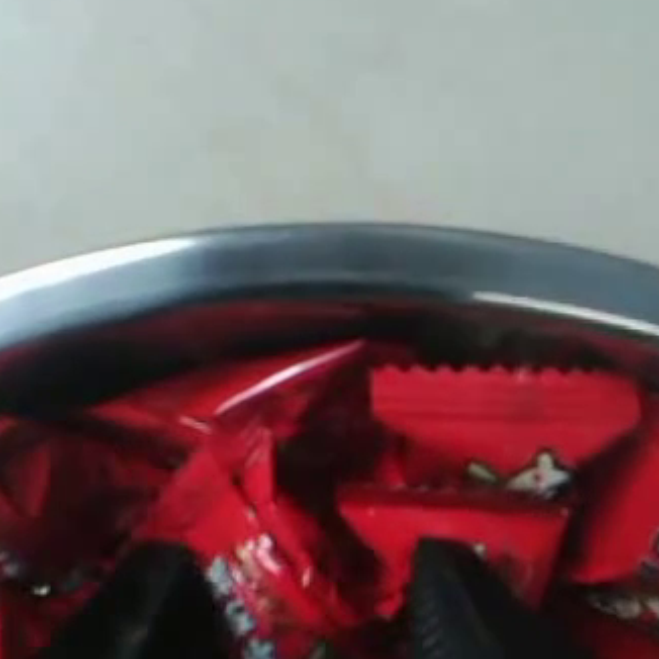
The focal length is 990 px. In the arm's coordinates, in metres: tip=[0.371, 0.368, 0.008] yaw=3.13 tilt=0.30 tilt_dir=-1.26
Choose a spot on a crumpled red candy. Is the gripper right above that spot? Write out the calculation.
Crumpled red candy: pixel (271, 558)
Going straight down, the gripper lands at: (301, 609)
Gap right in the picture ≈ -0.002 m
Gap up in the picture ≈ 0.009 m
Picture right, in the arm's axes = (cos(yaw), sin(yaw)) = (cos(3.13), sin(3.13)) = (-1.000, 0.012)
Picture up, in the arm's axes = (-sin(yaw), cos(yaw)) = (-0.012, -1.000)
Move = gap right × picture right + gap up × picture up = -0.002 × (-1.000, 0.012) + 0.009 × (-0.012, -1.000) = (0.002, -0.009) m
New position = tip + move = (0.371, 0.368) + (0.002, -0.009) = (0.373, 0.359) m
Distance to move = √(0.002² + (-0.009)²) = 0.009 m
Lined up (within 0.02 m)? 0.009 < 0.02, so yes
